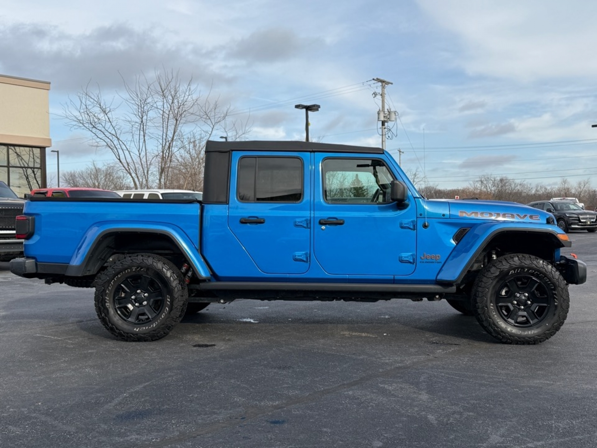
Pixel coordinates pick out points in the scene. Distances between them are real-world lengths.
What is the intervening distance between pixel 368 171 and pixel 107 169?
4083 centimetres

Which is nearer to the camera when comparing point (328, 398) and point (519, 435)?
point (519, 435)

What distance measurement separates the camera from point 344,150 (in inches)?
233

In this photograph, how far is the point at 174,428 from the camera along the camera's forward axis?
3.56m

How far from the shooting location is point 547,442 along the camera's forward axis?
3.34 m

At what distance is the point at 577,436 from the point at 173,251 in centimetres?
419

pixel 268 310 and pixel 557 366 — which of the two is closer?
pixel 557 366

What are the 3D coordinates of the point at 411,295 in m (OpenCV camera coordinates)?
(1.15, 0.73, 5.80)

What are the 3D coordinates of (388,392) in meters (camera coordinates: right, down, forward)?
(0.67, 1.25, 4.22)

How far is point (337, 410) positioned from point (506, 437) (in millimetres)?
1080

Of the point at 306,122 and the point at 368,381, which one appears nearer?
the point at 368,381

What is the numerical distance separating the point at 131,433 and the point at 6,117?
82.2ft

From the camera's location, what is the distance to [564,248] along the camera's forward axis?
18.6m

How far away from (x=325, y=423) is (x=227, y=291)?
259 centimetres

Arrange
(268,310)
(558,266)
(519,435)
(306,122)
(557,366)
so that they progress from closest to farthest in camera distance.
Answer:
1. (519,435)
2. (557,366)
3. (558,266)
4. (268,310)
5. (306,122)

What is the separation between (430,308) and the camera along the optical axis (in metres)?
7.97

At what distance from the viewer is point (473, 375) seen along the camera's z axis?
4684mm

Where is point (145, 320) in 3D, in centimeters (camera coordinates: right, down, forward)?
(-159, 100, 592)

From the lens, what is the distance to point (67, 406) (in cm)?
395

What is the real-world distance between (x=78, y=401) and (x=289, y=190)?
2848mm

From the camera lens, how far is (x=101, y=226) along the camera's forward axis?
5754mm

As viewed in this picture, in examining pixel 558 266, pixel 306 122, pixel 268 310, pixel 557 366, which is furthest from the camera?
pixel 306 122

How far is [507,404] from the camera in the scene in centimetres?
400
